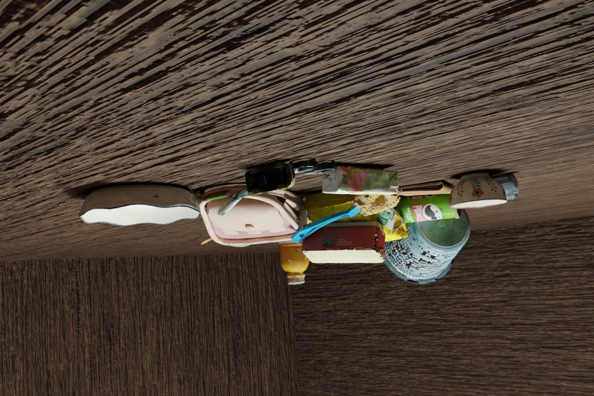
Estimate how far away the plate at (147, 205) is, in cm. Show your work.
Edges: (81, 207), (199, 207)
True span parallel to the image plane: about 21.1 cm
Span in the image = 199 - 81 = 118 px
Focal length: about 530 px
Distance from the camera = focal length * true span / span in the image = 530 * 21.1 / 118 = 94.8 cm
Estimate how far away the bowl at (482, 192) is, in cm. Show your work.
Edges: (450, 194), (504, 190)
True span parallel to the image plane: about 10.9 cm
Span in the image = sqrt((504 - 450)^2 + (194 - 190)^2) = 54 px
Distance from the camera = focal length * true span / span in the image = 530 * 10.9 / 54 = 107.0 cm
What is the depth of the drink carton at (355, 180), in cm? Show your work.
Edges: (322, 179), (398, 182)
True span parallel to the image plane: about 12.7 cm
Span in the image = sqrt((398 - 322)^2 + (182 - 179)^2) = 76 px
Distance from the camera = focal length * true span / span in the image = 530 * 12.7 / 76 = 88.6 cm
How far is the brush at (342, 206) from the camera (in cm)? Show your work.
Edges: (294, 234), (405, 236)
True span parallel to the image plane: about 21.8 cm
Span in the image = sqrt((405 - 294)^2 + (236 - 234)^2) = 111 px
Distance from the camera = focal length * true span / span in the image = 530 * 21.8 / 111 = 104.1 cm
